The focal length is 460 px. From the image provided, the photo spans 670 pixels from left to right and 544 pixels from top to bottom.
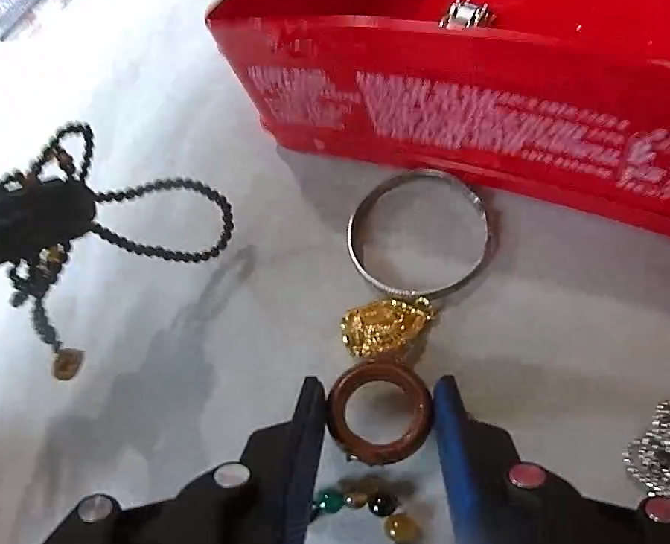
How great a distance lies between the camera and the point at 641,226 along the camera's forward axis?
4.95 inches

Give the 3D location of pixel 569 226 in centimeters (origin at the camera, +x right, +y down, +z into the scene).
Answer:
(7.7, -1.5, 13.6)

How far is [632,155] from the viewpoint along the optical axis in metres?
0.103

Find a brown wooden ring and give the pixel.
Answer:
[380,414]

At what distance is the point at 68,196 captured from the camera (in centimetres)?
11.8

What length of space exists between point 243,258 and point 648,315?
5.59 inches

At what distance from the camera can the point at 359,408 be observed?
13.3 centimetres

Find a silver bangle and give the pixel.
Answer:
[416,240]

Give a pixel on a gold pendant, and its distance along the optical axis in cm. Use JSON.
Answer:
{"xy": [383, 328], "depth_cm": 13.6}

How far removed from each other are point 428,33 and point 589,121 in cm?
4.8

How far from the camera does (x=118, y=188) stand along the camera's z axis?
0.213 meters

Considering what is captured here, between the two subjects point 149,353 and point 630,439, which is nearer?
point 630,439

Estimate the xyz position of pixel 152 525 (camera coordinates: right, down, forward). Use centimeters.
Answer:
(-3.4, 4.4, 6.8)

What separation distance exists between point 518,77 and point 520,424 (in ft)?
0.310

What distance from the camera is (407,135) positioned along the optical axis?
0.476 ft

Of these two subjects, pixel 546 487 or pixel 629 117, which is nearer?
pixel 546 487

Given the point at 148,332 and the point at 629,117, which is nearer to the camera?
the point at 629,117

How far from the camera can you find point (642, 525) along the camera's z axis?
5.6 centimetres

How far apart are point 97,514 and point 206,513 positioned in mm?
21

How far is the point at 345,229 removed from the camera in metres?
0.161
